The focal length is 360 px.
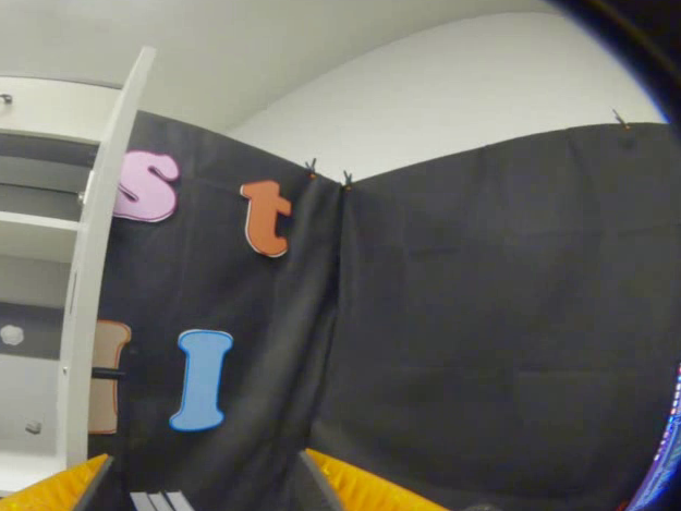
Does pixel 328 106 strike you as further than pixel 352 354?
Yes

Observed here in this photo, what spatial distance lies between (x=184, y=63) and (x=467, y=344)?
168.0cm

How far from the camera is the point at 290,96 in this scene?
5.382ft

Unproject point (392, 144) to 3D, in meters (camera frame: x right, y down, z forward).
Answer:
(0.213, -0.440, 1.190)

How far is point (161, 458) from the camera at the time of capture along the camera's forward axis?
0.644m

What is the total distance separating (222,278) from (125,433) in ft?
1.657

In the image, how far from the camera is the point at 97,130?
1.297 ft

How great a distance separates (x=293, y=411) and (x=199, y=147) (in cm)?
89.0

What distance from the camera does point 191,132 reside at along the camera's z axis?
2.840ft

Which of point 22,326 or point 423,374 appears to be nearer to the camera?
point 22,326

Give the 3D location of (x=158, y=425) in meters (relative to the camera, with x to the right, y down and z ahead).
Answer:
(-0.414, 0.468, 0.658)

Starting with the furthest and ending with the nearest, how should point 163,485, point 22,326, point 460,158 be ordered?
point 460,158, point 163,485, point 22,326

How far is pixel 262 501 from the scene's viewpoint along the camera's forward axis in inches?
32.22

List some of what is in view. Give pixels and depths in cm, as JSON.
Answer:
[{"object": "booth wall", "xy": [483, 328], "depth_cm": 75.2}]

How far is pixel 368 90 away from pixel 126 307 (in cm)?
130.4

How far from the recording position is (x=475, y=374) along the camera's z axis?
72.7 cm

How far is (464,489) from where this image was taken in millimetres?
622

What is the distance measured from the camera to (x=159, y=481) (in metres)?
0.624
